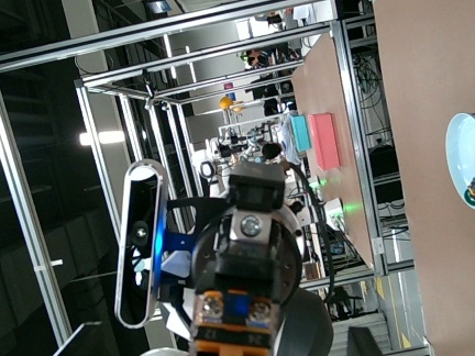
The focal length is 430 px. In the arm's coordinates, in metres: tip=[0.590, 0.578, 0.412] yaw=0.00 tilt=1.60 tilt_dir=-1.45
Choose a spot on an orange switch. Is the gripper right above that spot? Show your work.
Orange switch: pixel (238, 352)
Going straight down, the gripper lands: right of the image
Gap right in the image ~ 0.053 m (as if seen from straight overhead; perspective puts the point's pixel left of the landing spot)
Gap up in the image ~ -0.066 m
Image right, in the arm's axes = (cos(yaw), sin(yaw)) = (cos(0.00), sin(0.00)) = (1.000, 0.000)
Image up, in the arm's axes = (-sin(yaw), cos(yaw)) = (0.000, 1.000)
Move = gap right * image right + gap up * image up = 0.053 * (1.000, 0.000) + (-0.066) * (0.000, 1.000) = (0.053, -0.066) m
Target = tip + move = (0.590, 0.578) + (0.053, -0.066) = (0.643, 0.512) m
Length of the move = sqrt(0.053**2 + (-0.066)**2) = 0.085 m
Lined up (within 0.02 m)? 0.085 >= 0.02, so no
